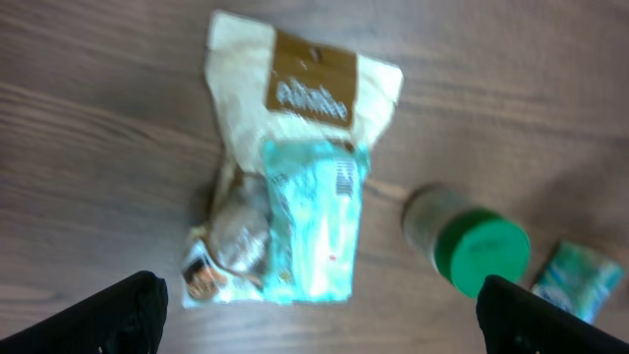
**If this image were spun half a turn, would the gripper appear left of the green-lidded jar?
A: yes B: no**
B

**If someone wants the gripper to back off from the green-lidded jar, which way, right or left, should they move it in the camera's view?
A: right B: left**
B

